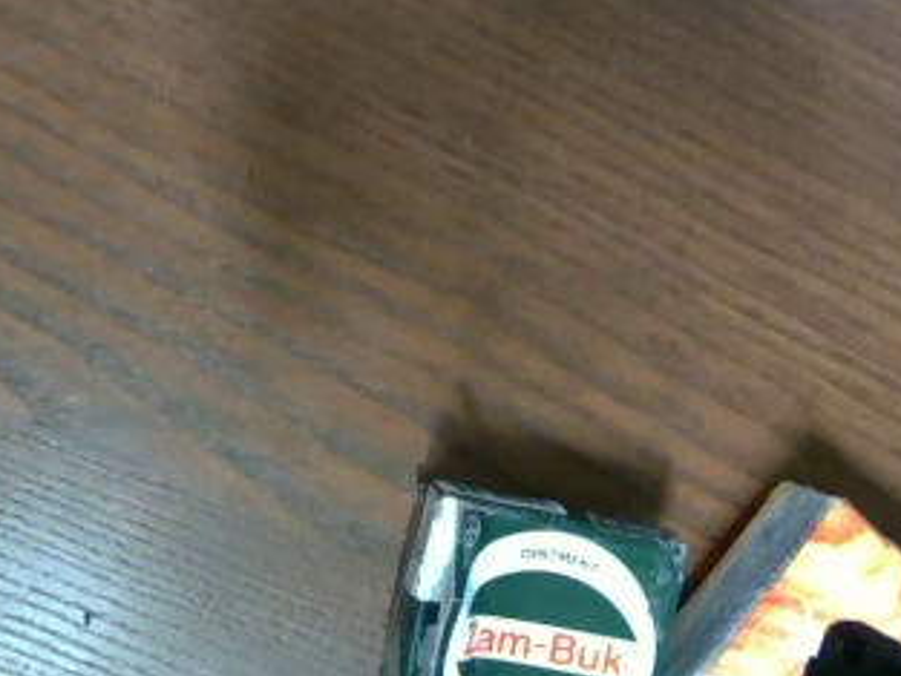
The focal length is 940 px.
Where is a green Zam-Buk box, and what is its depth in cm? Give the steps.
Position in the image: (539, 591)
Edge pixels: (391, 613), (654, 668)
Span in pixels = √((654 − 391)² + (668 − 613)²) = 269 px
Real span ≈ 6.2 cm
Depth = focal length × real span / span in pixels = 940 × 6.2 / 269 = 21.7 cm
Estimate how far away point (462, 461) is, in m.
0.241
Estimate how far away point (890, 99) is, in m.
0.246
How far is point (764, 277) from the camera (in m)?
0.246
